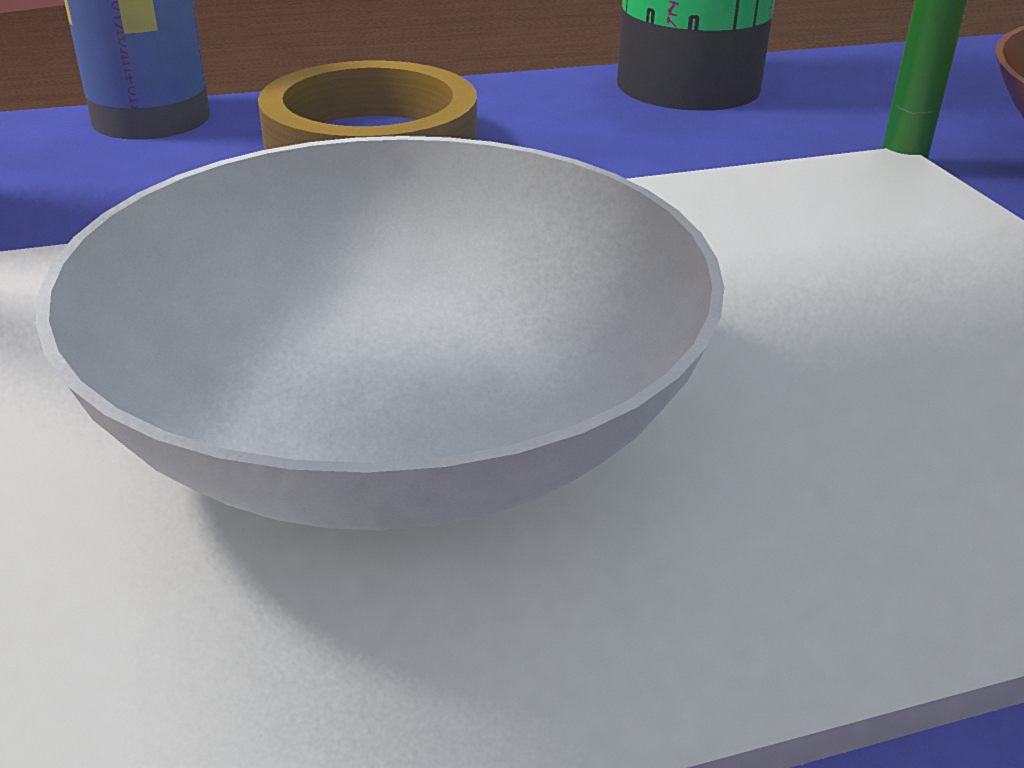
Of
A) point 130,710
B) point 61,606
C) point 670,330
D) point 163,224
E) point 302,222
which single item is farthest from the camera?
point 302,222

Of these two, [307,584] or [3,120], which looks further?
[3,120]

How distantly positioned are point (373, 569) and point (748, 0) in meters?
0.37

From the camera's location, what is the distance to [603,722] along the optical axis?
0.22 meters

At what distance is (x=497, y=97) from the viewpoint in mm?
547

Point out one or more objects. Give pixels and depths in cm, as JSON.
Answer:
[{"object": "bowl", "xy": [381, 326], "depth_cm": 33.4}]

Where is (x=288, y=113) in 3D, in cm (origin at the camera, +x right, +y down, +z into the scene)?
(-9.6, -11.6, 45.8)

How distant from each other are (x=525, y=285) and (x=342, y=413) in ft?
0.24

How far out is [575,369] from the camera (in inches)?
12.13

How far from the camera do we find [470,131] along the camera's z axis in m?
0.47

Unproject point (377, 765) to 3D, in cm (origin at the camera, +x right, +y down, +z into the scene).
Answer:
(-2.6, 7.5, 20.9)

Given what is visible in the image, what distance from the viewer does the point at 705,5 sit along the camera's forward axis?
50.7cm

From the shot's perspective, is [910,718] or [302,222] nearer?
[910,718]

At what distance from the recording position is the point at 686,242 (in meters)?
0.29

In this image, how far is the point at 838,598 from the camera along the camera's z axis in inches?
9.75

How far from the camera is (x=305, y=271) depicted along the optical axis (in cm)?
33.7

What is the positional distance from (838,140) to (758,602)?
0.32 metres

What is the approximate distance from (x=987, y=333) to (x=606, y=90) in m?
0.27
